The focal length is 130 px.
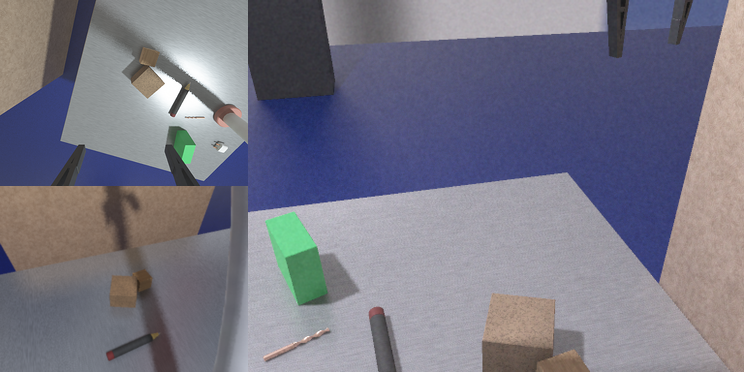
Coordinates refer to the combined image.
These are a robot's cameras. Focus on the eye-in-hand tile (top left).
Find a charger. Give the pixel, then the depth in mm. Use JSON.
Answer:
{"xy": [220, 147], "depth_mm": 550}

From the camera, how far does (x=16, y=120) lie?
1.377 m

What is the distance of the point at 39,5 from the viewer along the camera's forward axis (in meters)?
0.580

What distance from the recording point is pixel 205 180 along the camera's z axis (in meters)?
1.776

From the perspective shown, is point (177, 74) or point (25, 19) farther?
point (25, 19)

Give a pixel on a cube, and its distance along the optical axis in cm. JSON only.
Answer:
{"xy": [149, 57], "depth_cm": 37.7}

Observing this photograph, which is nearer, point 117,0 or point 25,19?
point 117,0

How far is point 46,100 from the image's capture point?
4.197 feet

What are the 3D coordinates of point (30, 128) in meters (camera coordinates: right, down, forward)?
(-1.016, 0.385, 1.419)

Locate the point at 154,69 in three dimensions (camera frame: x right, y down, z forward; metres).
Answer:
(0.102, -0.080, 0.437)

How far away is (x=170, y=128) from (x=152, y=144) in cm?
11.0

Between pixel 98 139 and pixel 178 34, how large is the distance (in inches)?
19.41

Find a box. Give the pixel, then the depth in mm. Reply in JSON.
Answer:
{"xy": [147, 81], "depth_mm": 397}

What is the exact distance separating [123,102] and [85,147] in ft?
0.924

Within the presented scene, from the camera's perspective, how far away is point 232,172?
171.1 centimetres

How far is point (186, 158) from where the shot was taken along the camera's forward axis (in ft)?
1.630

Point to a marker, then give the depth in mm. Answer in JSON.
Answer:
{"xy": [180, 100], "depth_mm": 466}

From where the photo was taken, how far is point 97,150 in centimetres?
58.9

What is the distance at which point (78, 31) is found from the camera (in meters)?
1.028

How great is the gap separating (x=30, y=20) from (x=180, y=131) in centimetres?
78.1

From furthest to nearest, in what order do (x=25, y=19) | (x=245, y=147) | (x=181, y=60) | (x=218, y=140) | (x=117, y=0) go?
(x=245, y=147), (x=218, y=140), (x=25, y=19), (x=181, y=60), (x=117, y=0)
